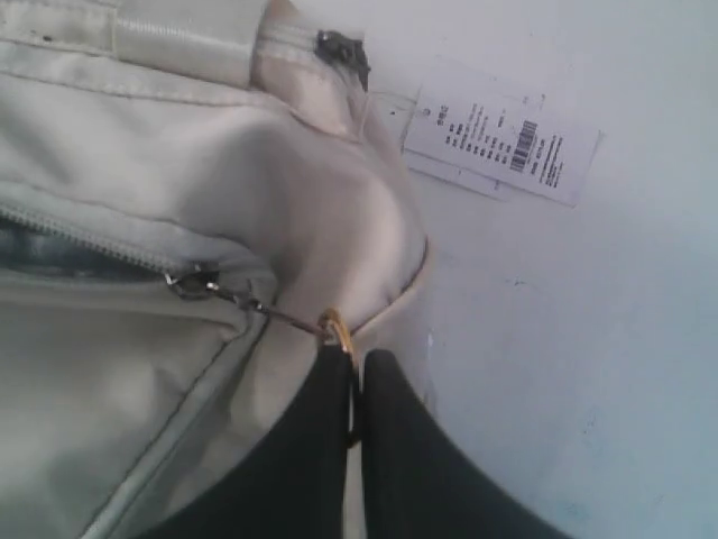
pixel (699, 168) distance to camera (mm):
336
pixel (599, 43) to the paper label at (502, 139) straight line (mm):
82
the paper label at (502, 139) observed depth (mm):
328
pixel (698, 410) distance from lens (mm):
336
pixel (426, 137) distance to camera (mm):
324
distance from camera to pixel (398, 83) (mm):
324
